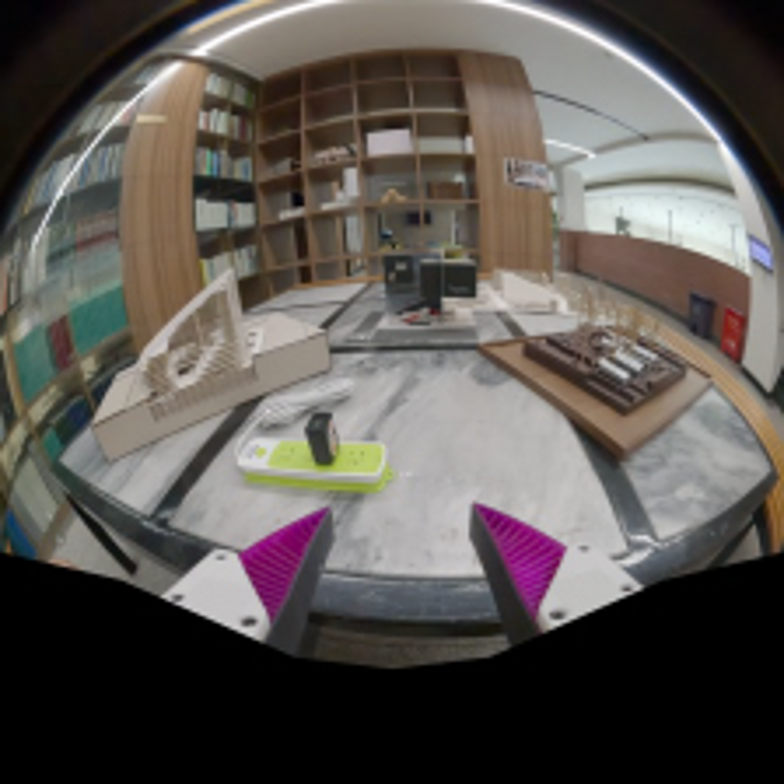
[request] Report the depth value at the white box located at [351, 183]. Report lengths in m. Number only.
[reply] 2.409
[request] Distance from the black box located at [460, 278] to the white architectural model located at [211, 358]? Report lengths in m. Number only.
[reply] 0.641
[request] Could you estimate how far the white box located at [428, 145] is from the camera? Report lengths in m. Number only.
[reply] 3.878
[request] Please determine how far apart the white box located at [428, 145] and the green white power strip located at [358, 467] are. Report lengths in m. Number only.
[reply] 5.561
